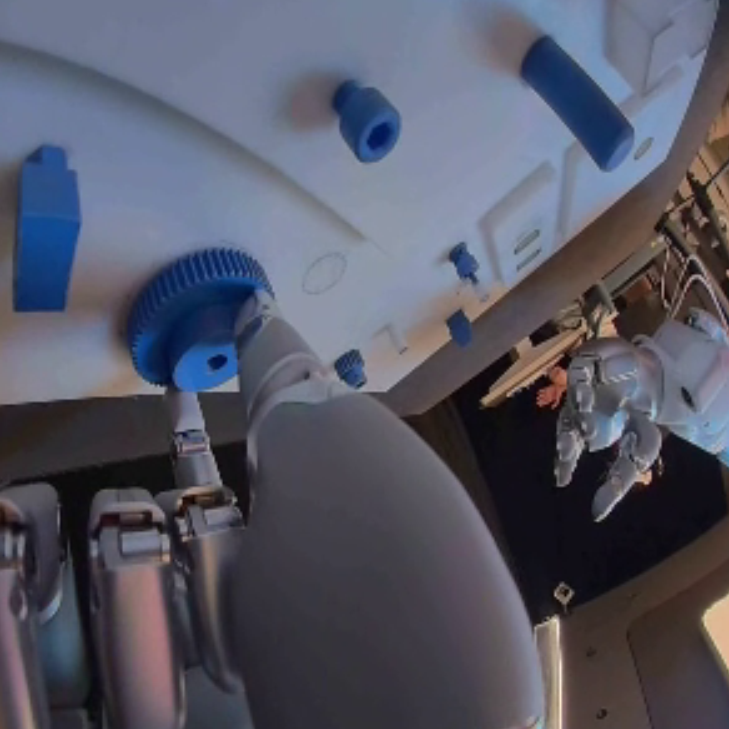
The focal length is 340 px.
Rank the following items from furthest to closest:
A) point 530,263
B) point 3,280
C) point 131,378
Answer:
point 530,263, point 131,378, point 3,280

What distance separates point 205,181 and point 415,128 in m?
0.067

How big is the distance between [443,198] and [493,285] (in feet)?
0.583

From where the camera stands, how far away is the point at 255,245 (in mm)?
122

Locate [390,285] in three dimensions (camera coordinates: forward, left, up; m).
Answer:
(0.209, -0.017, 0.038)

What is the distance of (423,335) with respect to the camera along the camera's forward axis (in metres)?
0.323

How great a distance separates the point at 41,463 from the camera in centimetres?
13.0

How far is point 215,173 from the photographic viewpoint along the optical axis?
0.294ft

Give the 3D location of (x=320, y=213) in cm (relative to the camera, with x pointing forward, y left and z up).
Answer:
(12.9, 1.5, 4.7)

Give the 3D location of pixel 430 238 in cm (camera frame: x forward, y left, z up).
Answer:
(18.9, -3.8, 5.6)

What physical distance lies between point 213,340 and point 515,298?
1.235 feet

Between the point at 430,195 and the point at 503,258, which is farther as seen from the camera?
the point at 503,258

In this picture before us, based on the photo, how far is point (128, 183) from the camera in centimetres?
7.3

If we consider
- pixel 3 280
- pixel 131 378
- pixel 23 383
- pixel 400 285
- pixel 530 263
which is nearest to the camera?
pixel 3 280

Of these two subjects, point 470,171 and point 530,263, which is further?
point 530,263

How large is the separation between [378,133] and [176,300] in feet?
0.244

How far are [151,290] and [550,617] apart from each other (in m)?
3.269

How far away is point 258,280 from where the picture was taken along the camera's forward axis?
0.391ft

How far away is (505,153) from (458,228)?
1.88 inches

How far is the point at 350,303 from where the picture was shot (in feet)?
0.656

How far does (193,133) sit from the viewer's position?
76 millimetres

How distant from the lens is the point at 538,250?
10.92 inches

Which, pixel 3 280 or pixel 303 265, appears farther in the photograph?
pixel 303 265
